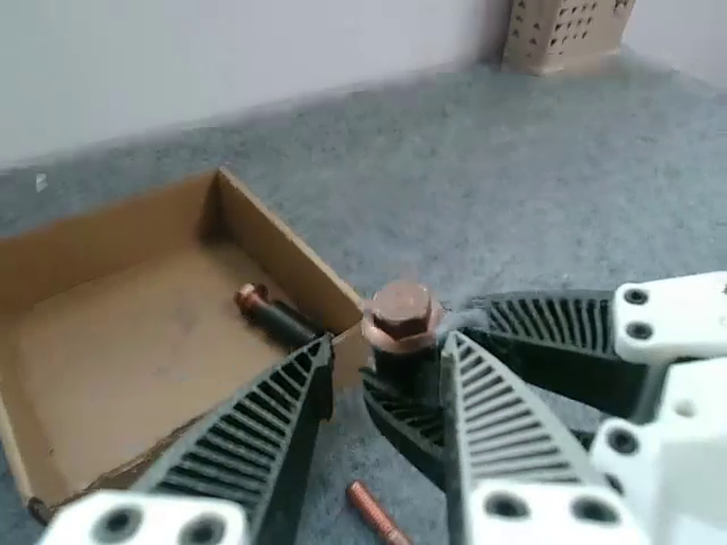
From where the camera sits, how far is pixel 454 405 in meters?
0.10

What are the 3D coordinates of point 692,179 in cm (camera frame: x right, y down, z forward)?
(27.9, -7.9, 43.7)

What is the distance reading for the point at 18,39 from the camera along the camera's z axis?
1.170ft

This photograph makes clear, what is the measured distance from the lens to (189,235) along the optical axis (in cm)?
34.5

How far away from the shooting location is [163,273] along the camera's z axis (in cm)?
32.6

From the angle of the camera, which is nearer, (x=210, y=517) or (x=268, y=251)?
(x=210, y=517)

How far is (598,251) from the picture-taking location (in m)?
0.36

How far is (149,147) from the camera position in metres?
0.44

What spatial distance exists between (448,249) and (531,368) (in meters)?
0.23

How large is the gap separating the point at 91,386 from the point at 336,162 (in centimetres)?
25.4

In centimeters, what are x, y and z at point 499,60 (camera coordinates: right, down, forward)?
(16.0, -25.1, 60.8)

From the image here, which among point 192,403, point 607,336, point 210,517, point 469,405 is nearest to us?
point 210,517

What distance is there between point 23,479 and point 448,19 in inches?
21.44

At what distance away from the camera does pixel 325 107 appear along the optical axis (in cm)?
50.5

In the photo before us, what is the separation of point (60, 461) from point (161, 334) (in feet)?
0.26

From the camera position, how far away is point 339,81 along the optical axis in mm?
523

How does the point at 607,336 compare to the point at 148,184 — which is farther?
the point at 148,184

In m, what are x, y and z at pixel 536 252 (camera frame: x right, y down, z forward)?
(0.121, -0.014, 0.360)

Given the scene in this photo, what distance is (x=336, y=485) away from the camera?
23.6 centimetres

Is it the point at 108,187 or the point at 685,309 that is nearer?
the point at 685,309

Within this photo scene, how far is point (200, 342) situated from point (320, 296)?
0.241 feet

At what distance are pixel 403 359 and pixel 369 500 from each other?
126mm

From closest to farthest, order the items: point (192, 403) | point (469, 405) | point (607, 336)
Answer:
1. point (469, 405)
2. point (607, 336)
3. point (192, 403)
